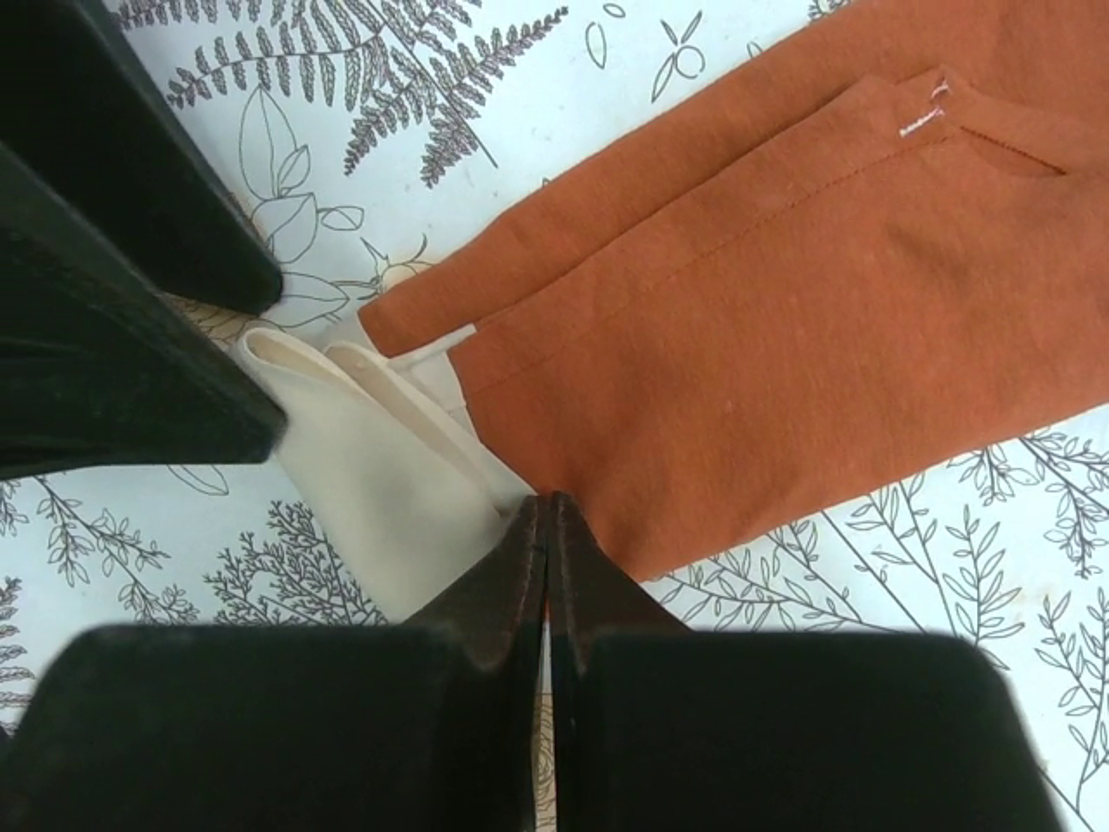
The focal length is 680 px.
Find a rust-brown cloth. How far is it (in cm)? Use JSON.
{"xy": [822, 285], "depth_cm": 14.2}
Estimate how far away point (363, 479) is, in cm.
14.3
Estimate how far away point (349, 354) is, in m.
0.148
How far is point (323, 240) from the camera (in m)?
0.158
